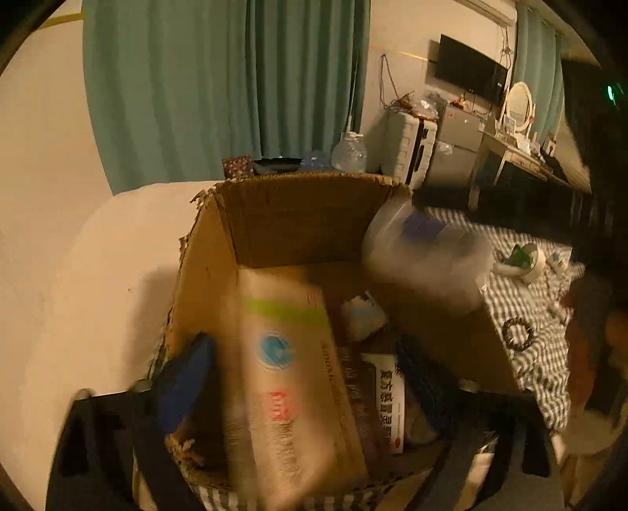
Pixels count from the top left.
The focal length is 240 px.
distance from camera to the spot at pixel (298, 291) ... 0.32 m
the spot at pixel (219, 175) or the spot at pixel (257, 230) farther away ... the spot at pixel (219, 175)
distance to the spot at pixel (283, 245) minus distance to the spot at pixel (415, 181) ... -1.28 m
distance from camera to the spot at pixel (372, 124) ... 1.66 m
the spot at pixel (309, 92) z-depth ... 1.55 m
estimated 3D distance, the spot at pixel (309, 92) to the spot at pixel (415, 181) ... 1.08 m
